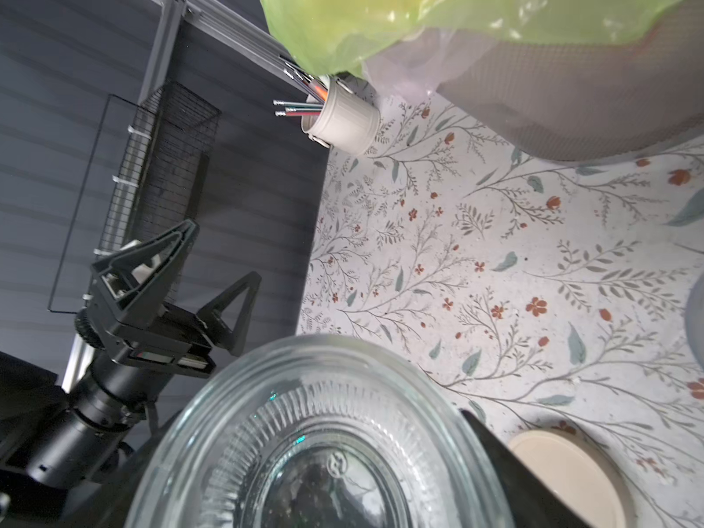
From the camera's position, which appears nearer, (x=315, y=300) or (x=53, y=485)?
(x=53, y=485)

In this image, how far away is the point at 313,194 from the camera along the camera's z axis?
734 mm

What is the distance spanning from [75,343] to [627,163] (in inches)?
29.71

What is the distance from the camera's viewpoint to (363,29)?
0.111 m

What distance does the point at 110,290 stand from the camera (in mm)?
184

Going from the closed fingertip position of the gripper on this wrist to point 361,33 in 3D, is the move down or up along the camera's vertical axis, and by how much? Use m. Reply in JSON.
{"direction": "up", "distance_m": 0.132}

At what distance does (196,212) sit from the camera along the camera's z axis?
0.475 metres

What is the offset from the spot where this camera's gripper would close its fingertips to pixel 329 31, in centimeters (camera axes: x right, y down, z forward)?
(-0.2, -13.6, 2.0)

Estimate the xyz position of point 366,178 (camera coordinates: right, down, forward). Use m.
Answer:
(0.023, -0.151, 0.558)

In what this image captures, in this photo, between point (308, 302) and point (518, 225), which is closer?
point (518, 225)

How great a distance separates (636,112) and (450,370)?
10.16 inches

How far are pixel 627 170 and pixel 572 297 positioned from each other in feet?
0.345

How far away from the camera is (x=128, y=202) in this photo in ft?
1.616

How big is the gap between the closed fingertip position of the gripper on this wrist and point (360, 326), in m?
0.393

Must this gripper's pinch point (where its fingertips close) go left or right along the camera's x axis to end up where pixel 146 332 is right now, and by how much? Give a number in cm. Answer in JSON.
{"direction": "left", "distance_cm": 13.1}

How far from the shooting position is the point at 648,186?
249 mm

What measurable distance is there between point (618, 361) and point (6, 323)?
0.767 m

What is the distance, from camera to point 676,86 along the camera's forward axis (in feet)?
0.585

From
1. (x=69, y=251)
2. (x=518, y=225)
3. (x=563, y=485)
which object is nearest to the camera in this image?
(x=563, y=485)

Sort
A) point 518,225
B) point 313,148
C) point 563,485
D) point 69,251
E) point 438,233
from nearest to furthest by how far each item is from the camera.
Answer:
1. point 563,485
2. point 518,225
3. point 438,233
4. point 69,251
5. point 313,148

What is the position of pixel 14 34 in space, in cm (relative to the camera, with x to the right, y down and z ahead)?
(-53.9, -34.2, 42.0)

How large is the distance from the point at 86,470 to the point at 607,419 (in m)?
0.389

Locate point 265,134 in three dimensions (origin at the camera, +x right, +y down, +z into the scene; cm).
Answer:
(-20.2, -27.8, 66.2)

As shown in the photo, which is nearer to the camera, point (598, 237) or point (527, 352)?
point (598, 237)

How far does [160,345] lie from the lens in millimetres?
201

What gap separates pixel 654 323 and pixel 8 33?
0.869 m

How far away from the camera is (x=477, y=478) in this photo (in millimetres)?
67
